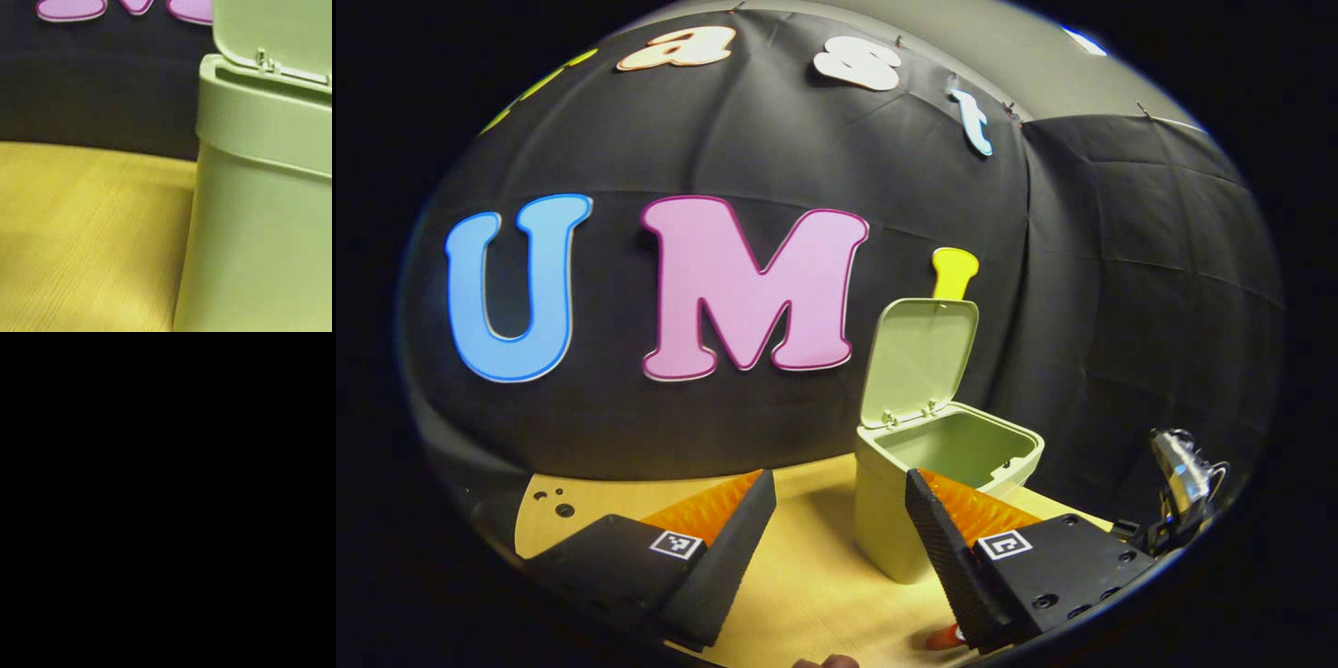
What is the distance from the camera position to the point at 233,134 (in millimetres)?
208

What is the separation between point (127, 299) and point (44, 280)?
4.09 inches

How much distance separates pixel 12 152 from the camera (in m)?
0.73

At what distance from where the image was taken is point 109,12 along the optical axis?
1.677 ft

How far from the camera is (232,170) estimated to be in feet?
0.71

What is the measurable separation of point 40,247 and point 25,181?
0.21 m

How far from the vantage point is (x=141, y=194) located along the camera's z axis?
588 millimetres

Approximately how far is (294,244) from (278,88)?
0.20 metres

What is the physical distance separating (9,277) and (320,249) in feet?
1.14

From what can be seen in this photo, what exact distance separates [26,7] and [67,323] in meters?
0.54

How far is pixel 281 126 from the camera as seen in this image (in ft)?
0.64

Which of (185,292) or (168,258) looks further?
(168,258)

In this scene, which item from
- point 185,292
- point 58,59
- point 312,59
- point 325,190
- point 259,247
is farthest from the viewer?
point 58,59

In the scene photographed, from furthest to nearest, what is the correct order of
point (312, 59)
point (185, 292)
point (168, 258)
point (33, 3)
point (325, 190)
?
point (33, 3)
point (168, 258)
point (312, 59)
point (185, 292)
point (325, 190)

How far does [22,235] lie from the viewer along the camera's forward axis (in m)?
0.46

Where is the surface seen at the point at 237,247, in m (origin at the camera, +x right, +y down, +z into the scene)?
(0.050, 0.060, 0.238)

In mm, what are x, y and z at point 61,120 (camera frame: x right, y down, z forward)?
(-198, -107, 695)

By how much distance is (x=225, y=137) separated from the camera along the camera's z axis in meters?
0.21

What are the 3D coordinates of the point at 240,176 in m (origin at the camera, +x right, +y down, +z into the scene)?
(0.045, 0.005, 0.217)

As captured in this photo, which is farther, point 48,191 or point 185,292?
point 48,191

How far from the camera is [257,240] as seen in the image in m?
0.23

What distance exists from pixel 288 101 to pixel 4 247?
40.8 cm

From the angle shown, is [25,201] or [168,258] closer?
[168,258]
